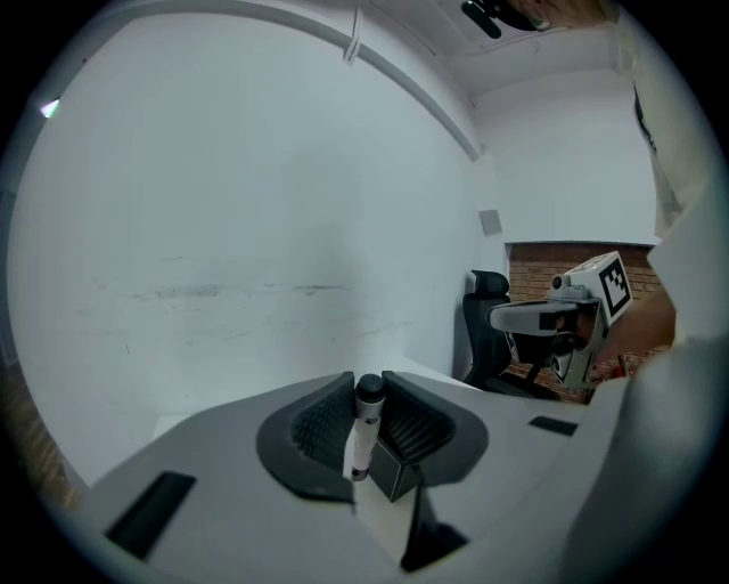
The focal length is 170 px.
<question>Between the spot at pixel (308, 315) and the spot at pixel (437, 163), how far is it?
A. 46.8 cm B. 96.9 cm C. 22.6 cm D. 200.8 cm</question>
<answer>B. 96.9 cm</answer>
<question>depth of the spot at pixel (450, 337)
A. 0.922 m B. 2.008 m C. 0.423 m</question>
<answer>A. 0.922 m</answer>
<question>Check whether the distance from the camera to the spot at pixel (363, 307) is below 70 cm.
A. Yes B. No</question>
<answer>A. Yes</answer>
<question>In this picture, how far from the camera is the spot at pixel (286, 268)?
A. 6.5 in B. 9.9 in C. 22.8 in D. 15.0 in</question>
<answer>D. 15.0 in</answer>
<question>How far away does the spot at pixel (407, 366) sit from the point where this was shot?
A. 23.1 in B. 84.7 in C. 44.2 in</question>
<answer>A. 23.1 in</answer>
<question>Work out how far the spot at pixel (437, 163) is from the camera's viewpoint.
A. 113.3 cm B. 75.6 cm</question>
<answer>B. 75.6 cm</answer>
